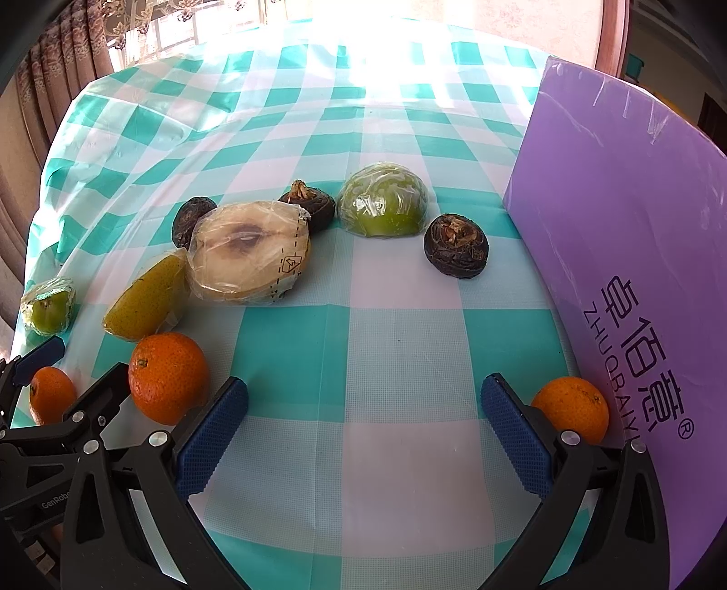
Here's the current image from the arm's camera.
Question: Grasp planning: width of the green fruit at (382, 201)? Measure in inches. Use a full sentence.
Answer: From the image, the width of the green fruit at (382, 201) is estimated at 2.1in.

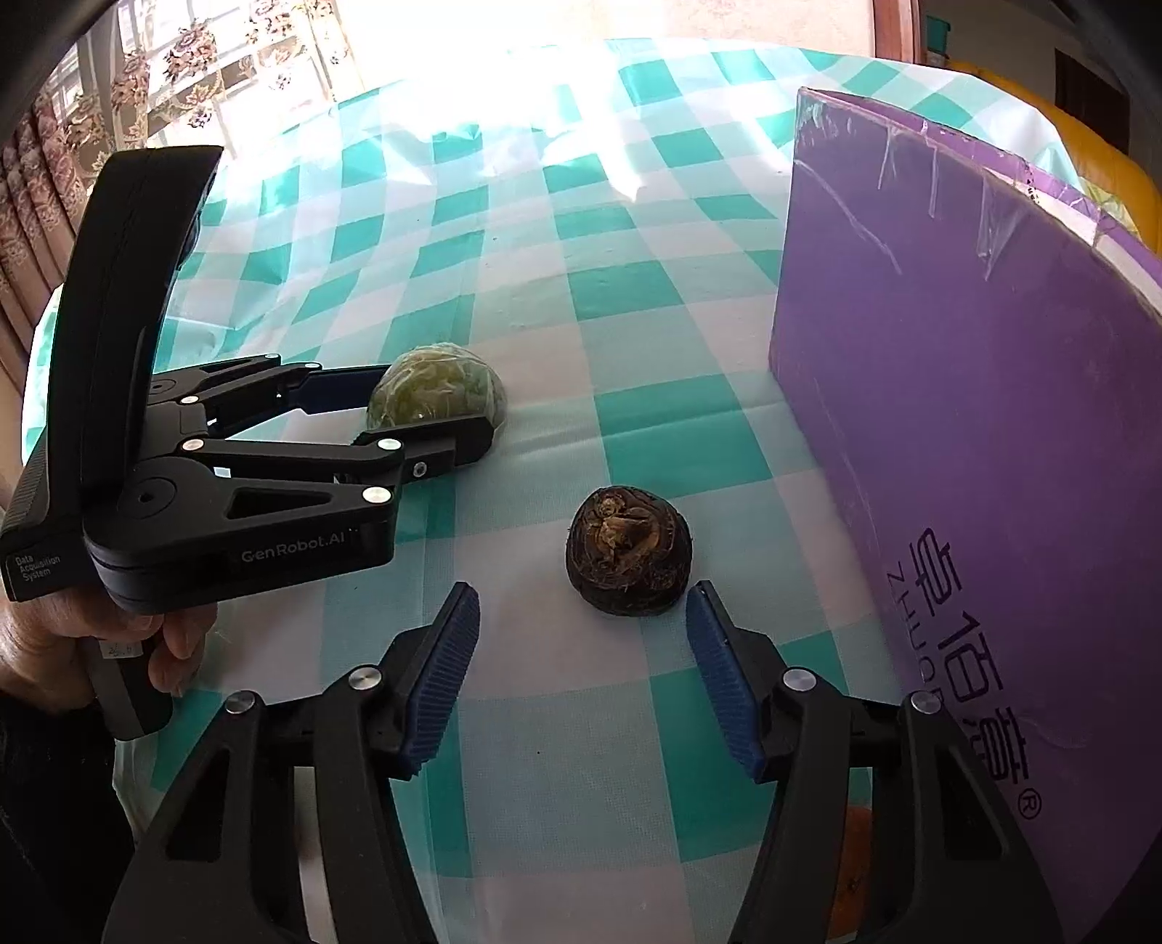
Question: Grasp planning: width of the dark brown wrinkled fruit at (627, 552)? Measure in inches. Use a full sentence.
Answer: From the image, the width of the dark brown wrinkled fruit at (627, 552) is estimated at 1.4in.

